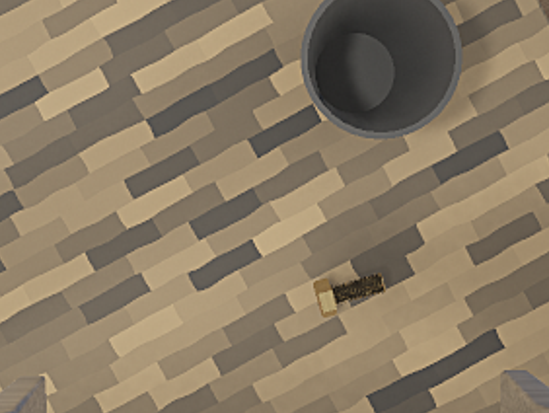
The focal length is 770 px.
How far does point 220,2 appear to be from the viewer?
1.396 feet

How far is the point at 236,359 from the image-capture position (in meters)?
0.45

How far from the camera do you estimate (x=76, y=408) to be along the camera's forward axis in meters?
0.45

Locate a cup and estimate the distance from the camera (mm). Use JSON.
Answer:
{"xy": [380, 57], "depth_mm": 427}

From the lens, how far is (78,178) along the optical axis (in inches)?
17.03

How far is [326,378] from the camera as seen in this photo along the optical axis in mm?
448

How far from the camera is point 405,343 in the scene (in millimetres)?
448

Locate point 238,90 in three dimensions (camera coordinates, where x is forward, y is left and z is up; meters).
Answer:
(0.431, 0.020, 0.065)

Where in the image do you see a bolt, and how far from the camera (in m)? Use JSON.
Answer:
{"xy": [345, 291], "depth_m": 0.430}

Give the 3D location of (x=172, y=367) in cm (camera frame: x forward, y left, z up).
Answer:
(44.5, 5.9, -9.3)

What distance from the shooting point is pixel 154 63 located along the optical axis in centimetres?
42.8

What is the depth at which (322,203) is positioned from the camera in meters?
0.44
